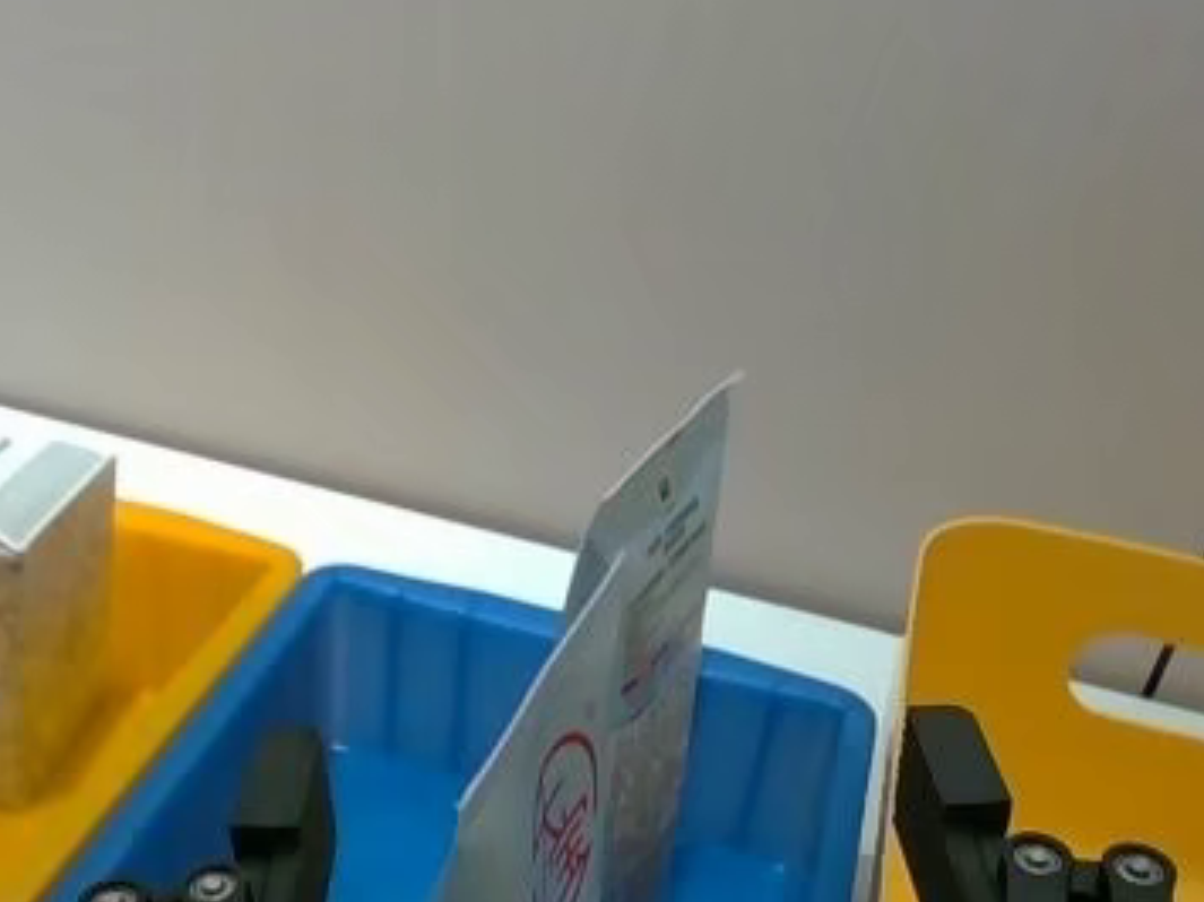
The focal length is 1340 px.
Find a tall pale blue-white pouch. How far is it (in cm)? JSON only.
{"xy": [585, 781], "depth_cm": 23.2}
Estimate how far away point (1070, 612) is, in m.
0.390
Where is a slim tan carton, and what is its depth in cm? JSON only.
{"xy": [8, 629], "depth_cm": 33.7}
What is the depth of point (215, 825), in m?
0.341
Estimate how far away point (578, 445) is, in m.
0.545
